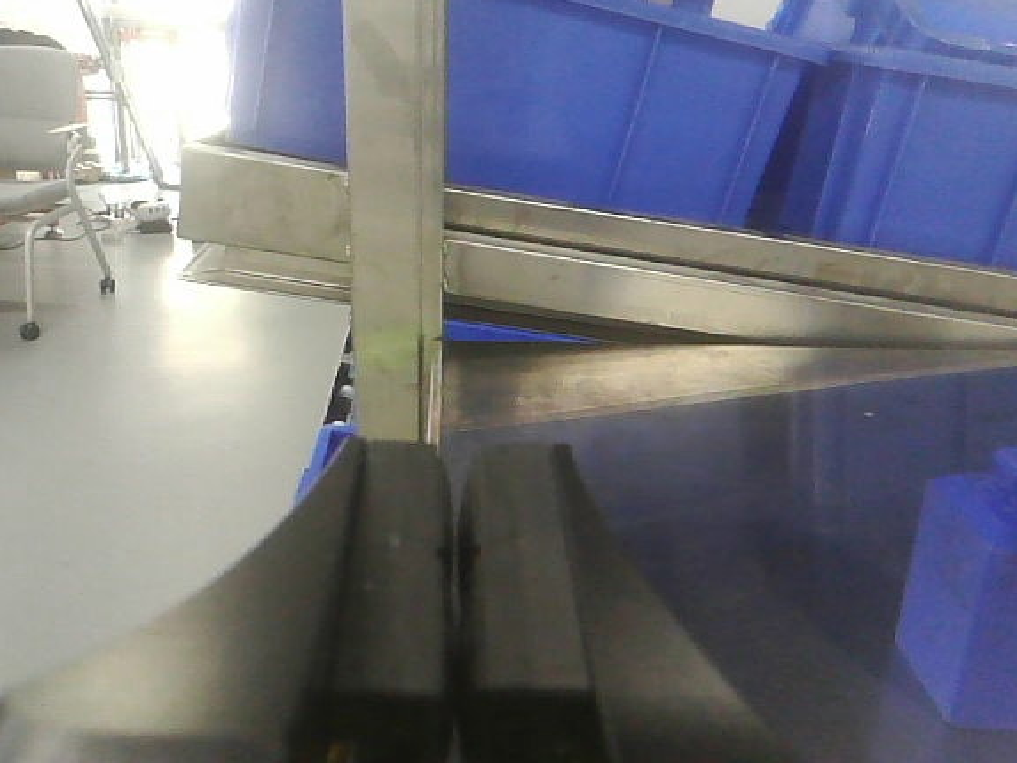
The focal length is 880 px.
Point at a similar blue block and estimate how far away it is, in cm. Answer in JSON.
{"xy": [959, 625], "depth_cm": 28.0}
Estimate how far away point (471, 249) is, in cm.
59.5
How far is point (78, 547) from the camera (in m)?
1.536
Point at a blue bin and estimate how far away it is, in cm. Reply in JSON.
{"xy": [907, 155], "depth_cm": 66.0}
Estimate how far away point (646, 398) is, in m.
0.534
